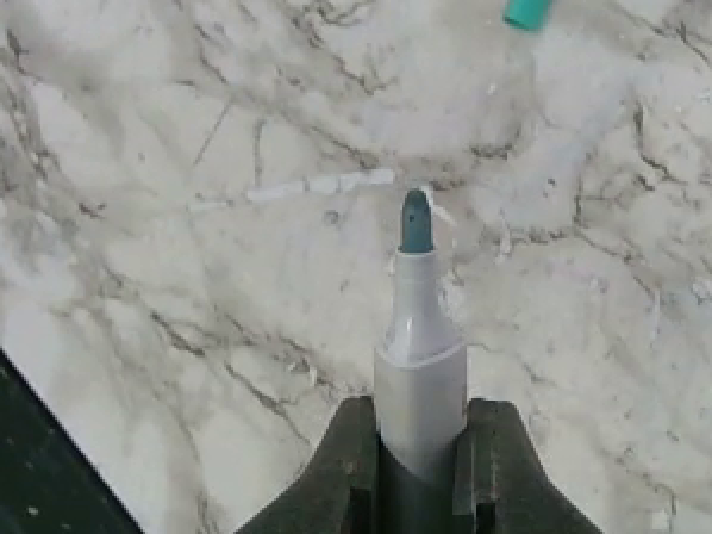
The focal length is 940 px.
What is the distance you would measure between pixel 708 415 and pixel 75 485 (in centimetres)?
25.7

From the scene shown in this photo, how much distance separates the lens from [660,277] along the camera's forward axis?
28.7cm

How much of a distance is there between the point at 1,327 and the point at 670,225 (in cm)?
29.0

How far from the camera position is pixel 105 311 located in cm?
39.8

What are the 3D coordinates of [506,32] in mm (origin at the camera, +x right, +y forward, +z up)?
(52, 320, 80)

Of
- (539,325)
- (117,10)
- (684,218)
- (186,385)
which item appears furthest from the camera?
(117,10)

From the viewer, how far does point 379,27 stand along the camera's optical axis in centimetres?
34.5

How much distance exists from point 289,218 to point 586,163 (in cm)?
11.5

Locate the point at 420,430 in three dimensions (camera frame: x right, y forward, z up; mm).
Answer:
(9, 123, -22)

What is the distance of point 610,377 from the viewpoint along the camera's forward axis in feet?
0.959

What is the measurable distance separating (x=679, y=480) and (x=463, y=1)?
17.8 centimetres

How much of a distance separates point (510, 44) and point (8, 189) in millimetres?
236

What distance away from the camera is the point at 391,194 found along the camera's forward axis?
0.337m

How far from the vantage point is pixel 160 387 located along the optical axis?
381 millimetres

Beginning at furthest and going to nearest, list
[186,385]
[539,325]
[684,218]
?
[186,385], [539,325], [684,218]

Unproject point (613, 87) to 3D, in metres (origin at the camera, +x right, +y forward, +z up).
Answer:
(0.084, 0.300, 0.059)

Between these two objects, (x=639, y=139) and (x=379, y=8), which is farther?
(x=379, y=8)

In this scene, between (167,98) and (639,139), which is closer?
(639,139)

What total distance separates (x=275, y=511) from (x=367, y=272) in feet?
0.795

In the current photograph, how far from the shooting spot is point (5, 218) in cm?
43.0

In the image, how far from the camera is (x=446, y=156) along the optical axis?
327 millimetres

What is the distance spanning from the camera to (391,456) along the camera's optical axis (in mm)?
126

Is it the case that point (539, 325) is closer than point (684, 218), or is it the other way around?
point (684, 218)
